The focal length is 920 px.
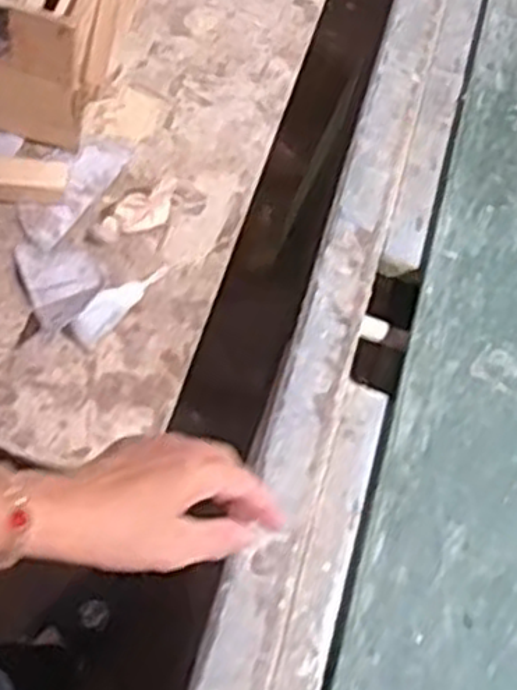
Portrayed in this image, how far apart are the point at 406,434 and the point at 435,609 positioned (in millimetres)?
112

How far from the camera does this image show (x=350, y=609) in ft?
2.06

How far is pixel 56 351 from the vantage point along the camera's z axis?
0.68 metres

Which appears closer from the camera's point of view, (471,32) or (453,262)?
(453,262)

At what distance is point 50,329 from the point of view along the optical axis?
2.165 ft

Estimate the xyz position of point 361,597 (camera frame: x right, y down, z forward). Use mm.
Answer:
(63, 156, 633)

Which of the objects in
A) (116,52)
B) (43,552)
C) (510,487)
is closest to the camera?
(43,552)

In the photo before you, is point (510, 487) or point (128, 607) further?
point (128, 607)

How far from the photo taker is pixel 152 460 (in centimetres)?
51.4

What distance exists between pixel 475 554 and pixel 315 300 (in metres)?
0.20

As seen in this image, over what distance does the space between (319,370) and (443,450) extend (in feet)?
0.33

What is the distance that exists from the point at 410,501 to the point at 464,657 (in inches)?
3.82

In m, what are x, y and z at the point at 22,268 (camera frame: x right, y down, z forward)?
(-0.181, -0.058, 0.691)

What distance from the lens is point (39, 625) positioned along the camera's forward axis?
1157 mm

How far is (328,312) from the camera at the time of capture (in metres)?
0.70

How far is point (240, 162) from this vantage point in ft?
2.50

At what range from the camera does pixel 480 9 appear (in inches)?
32.37

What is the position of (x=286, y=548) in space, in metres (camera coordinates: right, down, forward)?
(0.016, 0.131, 0.645)

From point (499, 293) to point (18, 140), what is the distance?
0.40 m

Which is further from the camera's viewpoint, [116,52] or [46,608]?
[46,608]

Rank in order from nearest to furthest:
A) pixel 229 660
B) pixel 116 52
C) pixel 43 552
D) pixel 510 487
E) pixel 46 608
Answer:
pixel 43 552, pixel 229 660, pixel 510 487, pixel 116 52, pixel 46 608

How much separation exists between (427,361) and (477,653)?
19.0 cm

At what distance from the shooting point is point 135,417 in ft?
2.21
